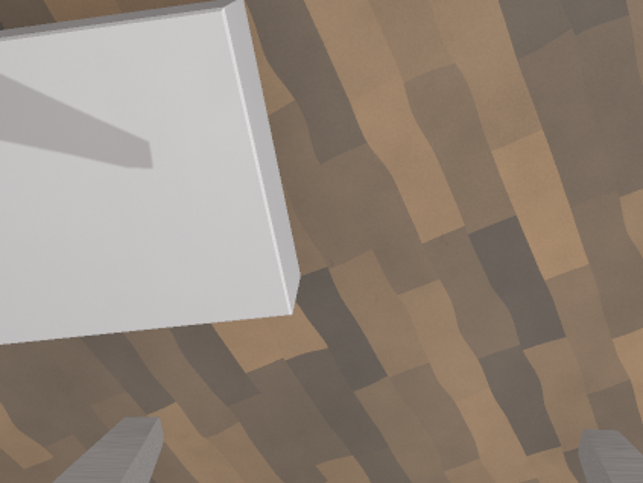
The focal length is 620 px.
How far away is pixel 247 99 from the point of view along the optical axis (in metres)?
0.177

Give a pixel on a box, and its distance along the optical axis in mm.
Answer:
[95,172], 187 mm

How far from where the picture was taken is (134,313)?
0.685 feet

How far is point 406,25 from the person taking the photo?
188mm

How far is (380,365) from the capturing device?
0.804 feet

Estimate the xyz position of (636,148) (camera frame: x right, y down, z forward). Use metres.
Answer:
(0.103, -0.031, 0.198)

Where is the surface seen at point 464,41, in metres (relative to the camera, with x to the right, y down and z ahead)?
(0.044, -0.061, 0.188)

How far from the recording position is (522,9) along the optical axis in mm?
183

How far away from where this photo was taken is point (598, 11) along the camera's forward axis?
181 mm

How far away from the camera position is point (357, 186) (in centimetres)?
21.2

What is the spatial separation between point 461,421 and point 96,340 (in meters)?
0.151

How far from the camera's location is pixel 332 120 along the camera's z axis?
0.203 metres
